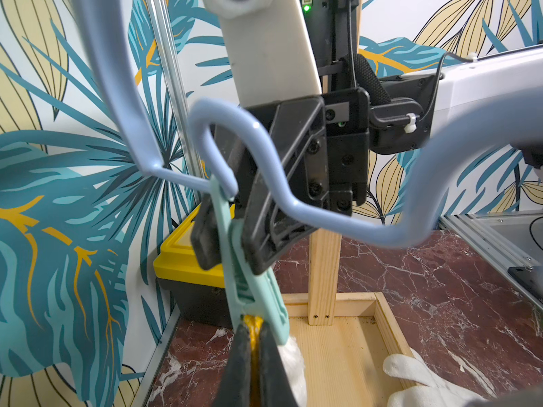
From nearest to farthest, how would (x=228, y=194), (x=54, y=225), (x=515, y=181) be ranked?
(x=228, y=194) → (x=54, y=225) → (x=515, y=181)

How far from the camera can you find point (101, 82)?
72 millimetres

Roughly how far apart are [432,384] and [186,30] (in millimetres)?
781

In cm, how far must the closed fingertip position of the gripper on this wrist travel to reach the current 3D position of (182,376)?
40.6

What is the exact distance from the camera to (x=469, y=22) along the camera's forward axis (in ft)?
1.709

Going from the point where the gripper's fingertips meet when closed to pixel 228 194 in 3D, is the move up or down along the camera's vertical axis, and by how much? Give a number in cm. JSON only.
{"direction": "up", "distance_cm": 5.4}

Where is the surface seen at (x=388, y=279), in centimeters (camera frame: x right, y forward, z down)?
(26.8, 55.0, 16.6)

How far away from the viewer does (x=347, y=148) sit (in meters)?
0.141

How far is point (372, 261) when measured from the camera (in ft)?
1.980

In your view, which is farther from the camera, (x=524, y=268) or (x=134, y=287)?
(x=524, y=268)

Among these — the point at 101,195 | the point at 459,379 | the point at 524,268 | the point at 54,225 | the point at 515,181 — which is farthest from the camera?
the point at 515,181

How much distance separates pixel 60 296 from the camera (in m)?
0.271

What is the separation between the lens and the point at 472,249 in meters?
0.616

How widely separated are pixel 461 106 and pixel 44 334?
1.639ft

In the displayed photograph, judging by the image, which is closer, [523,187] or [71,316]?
[71,316]

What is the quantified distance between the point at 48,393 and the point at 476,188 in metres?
0.995

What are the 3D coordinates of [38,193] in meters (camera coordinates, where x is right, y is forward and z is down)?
(-0.282, 0.254, -0.012)

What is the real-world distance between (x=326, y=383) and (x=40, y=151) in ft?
1.672

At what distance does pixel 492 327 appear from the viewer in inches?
17.58

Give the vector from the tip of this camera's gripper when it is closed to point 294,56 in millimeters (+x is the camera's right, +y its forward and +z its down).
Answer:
(18, 18, -118)

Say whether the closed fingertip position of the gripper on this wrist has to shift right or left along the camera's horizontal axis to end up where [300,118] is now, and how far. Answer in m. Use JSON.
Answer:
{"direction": "right", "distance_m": 0.021}

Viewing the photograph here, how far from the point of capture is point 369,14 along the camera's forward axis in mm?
514

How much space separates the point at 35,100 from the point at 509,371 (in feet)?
2.506

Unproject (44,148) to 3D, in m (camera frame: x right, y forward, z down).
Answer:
(-0.286, 0.263, -0.065)

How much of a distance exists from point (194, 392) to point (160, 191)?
0.376 meters

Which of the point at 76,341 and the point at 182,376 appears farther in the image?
the point at 182,376

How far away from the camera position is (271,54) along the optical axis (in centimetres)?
11.5
